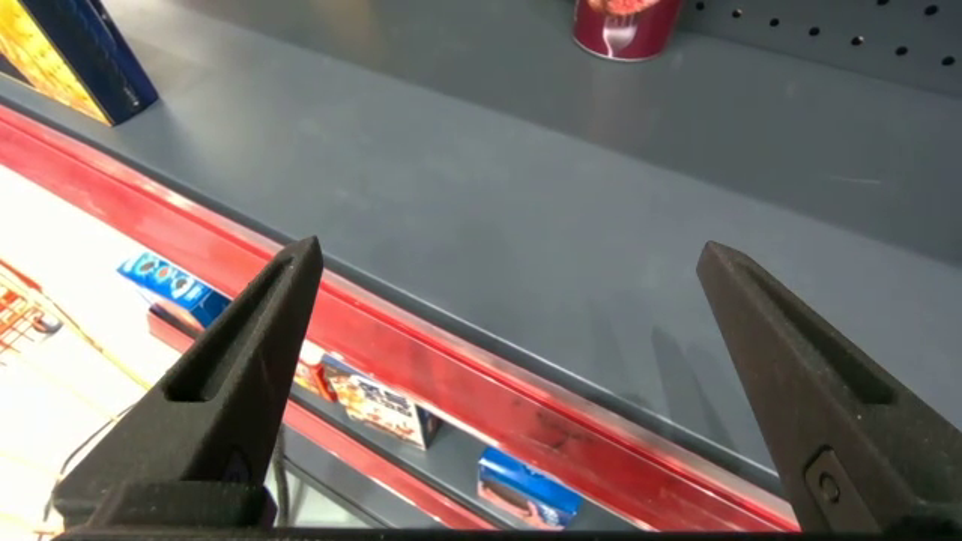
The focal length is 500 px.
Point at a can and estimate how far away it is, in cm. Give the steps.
Position in the image: (623, 27)
Opposite edges: (573, 30), (672, 30)
Span in pixels = 672 − 573 = 99 px
Actual span ≈ 6.1 cm
Distance from the camera = focal length × actual span ÷ span in pixels = 500 × 6.1 ÷ 99 = 30.8 cm
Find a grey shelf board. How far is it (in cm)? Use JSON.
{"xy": [513, 175], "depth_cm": 22.2}
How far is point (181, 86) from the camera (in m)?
0.254
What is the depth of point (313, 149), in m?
0.228
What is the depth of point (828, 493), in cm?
7.7
